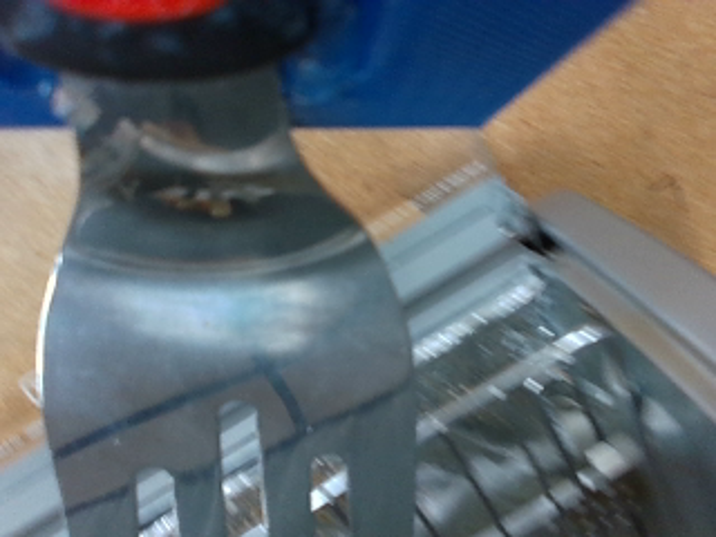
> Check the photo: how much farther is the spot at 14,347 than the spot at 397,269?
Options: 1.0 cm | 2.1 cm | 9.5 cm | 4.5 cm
4.5 cm
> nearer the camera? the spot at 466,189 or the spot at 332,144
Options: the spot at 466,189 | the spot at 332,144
the spot at 466,189
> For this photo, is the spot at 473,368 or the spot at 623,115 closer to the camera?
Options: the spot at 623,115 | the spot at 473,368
the spot at 473,368
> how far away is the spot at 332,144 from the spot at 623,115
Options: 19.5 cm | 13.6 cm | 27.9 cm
13.6 cm
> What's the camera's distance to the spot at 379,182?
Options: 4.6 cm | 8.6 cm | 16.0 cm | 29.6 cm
29.6 cm
